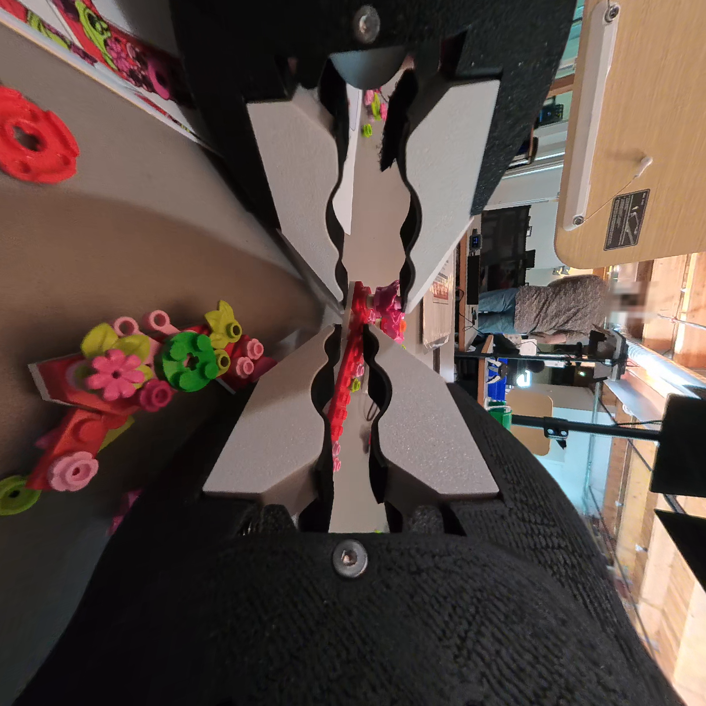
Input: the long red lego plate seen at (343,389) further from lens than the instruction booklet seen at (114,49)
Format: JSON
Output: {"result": true}
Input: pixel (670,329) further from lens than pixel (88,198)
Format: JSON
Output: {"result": true}
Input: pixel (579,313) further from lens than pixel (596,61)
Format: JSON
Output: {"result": true}
